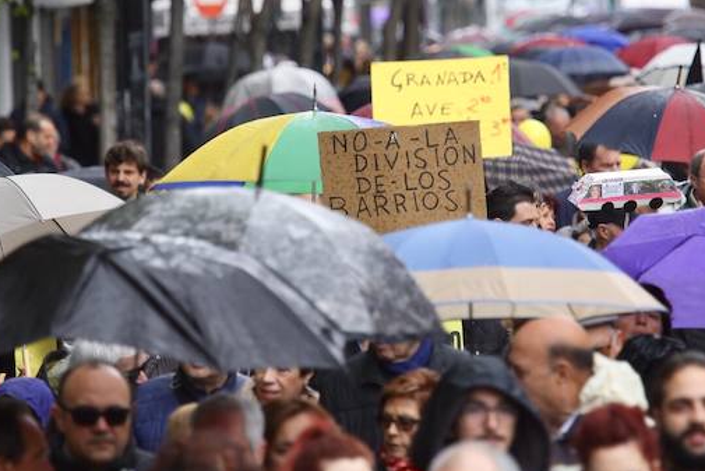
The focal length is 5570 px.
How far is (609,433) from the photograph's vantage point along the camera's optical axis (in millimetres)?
14399

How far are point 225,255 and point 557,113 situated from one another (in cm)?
2578

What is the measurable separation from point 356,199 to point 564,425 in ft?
23.5

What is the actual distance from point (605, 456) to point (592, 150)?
15.7 meters

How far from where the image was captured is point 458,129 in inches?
950

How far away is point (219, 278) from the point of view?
1571 centimetres

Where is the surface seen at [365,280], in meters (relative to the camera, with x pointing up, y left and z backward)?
(-0.13, -0.04, -16.03)

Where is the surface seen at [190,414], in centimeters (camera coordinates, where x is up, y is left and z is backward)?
(-52, 47, -1624)

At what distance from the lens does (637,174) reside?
2658 centimetres

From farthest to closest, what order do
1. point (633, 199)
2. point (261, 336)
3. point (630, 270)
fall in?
point (633, 199) > point (630, 270) > point (261, 336)

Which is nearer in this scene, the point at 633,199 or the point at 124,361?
the point at 124,361

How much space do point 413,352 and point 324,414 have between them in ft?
11.6

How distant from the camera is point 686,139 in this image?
3066 cm

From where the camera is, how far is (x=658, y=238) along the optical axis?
2171 cm

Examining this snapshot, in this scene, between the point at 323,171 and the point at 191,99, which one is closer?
the point at 323,171

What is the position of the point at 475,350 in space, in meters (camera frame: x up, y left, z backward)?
(-0.46, -0.49, -22.28)

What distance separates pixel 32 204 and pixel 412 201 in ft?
7.07

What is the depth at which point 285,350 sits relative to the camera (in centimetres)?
1528

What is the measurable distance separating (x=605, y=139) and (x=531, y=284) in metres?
13.1

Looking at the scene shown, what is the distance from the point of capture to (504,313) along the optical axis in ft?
62.0

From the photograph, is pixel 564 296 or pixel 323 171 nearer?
pixel 564 296

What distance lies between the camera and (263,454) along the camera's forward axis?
53.6 ft

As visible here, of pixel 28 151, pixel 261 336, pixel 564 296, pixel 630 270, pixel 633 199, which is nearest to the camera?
pixel 261 336
